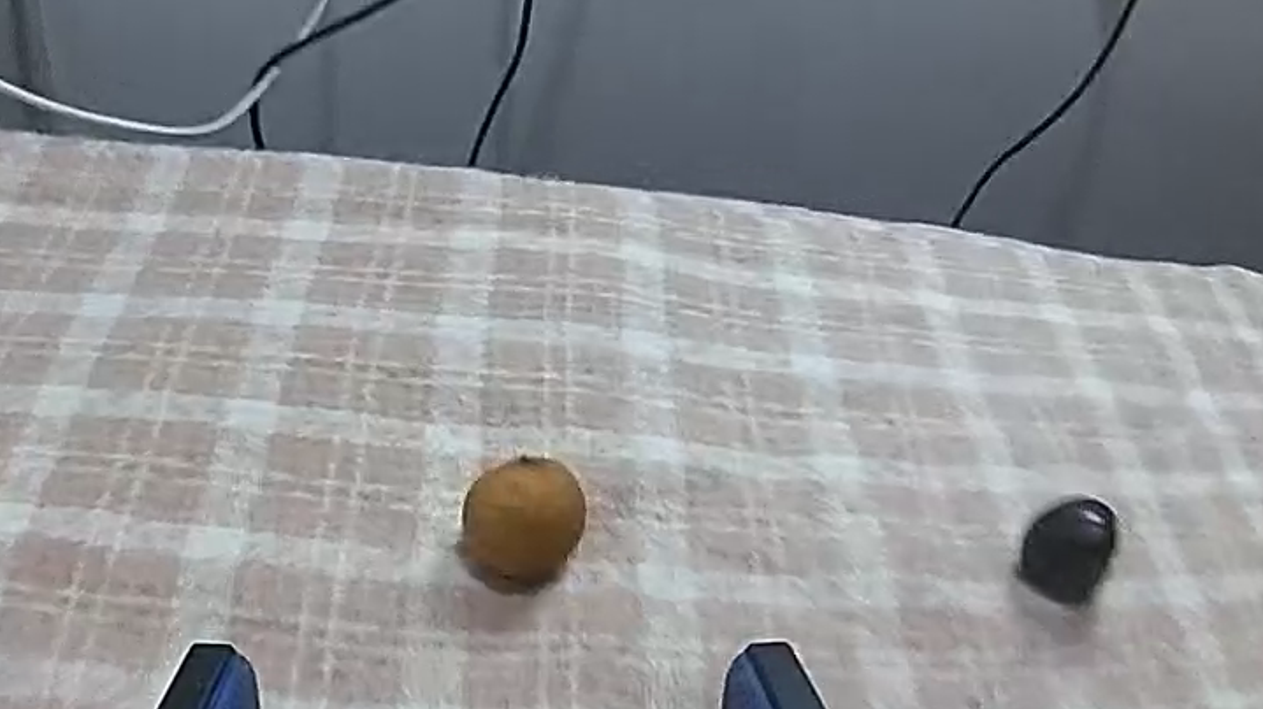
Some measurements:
The estimated width of the small round brown fruit at column 527, row 511 is 0.025 meters.
The z-distance from the camera to the small round brown fruit at column 527, row 511 is 0.216 meters.
